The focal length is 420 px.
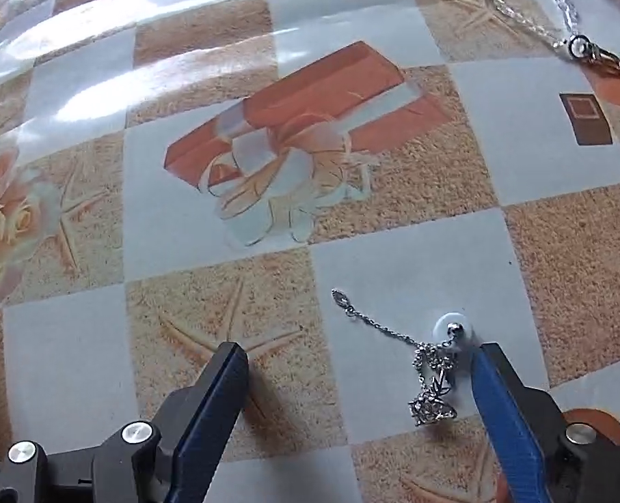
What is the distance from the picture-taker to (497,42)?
0.153m

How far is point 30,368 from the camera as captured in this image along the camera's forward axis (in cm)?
13.4

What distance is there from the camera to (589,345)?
11.6 cm

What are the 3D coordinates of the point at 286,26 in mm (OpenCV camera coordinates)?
(-13, -97, 164)

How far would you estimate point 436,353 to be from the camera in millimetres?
122

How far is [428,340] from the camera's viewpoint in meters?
0.124

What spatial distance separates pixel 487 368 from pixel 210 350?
3.26 inches

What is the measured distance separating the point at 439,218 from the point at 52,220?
150 mm

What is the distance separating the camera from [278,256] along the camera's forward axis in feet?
0.446

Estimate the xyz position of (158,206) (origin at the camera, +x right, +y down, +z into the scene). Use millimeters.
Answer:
(-55, -16, 146)

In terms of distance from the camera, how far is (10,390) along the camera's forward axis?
132 mm

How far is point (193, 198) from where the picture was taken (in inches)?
5.71

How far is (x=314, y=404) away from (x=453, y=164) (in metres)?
0.093

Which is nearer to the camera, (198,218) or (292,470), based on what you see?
(292,470)

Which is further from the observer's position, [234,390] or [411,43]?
[411,43]

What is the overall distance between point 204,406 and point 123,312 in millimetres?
64

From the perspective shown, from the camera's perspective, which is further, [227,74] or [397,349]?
[227,74]

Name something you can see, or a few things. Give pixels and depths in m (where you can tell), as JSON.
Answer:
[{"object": "silver chain", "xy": [426, 368]}, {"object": "bench", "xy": [580, 265], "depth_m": 0.124}]
